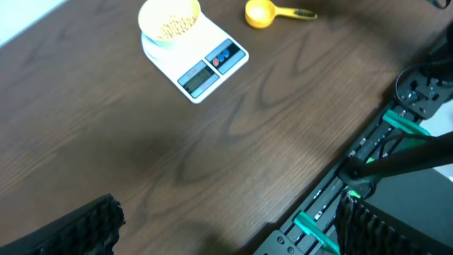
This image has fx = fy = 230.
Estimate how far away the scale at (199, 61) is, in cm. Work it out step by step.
True size: about 15.3 cm
Edge pixels: (166, 75), (216, 25)
Size in the image = sqrt((216 - 166)^2 + (75 - 25)^2) = 71 px
Depth = focal length * true size / size in the image = 230 * 15.3 / 71 = 49.6 cm
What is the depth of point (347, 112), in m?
0.428
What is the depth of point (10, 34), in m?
0.559
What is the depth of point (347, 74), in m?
0.453
